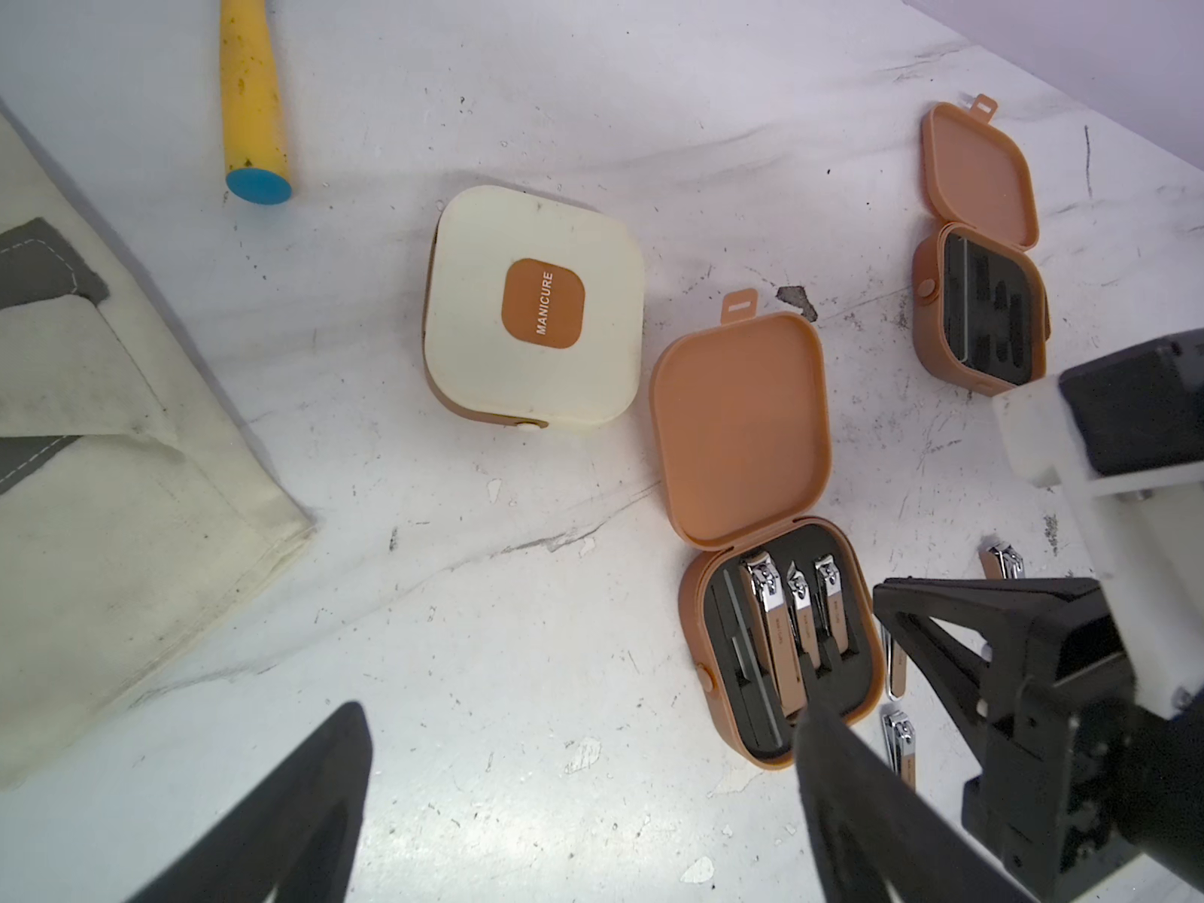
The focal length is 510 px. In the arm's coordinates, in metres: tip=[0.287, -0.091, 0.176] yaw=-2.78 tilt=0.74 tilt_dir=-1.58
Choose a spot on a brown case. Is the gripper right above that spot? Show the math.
Brown case: at (739, 381)
Going straight down, the gripper lands at: (487, 630)
Error right in the image ≈ 0.129 m
Error up in the image ≈ 0.120 m
Image right, in the arm's axes = (cos(yaw), sin(yaw)) = (cos(-2.78), sin(-2.78)) = (-0.935, -0.354)
Image up, in the arm's axes = (-sin(yaw), cos(yaw)) = (0.354, -0.935)
Move = error right × image right + error up × image up = 0.129 × (-0.935, -0.354) + 0.120 × (0.354, -0.935) = (-0.078, -0.158) m
Target = tip + move = (0.287, -0.091) + (-0.078, -0.158) = (0.209, -0.249) m
Length of the move = √((-0.078)² + (-0.158)²) = 0.176 m
Lined up (within 0.02 m)? 0.176 ≥ 0.02, so no
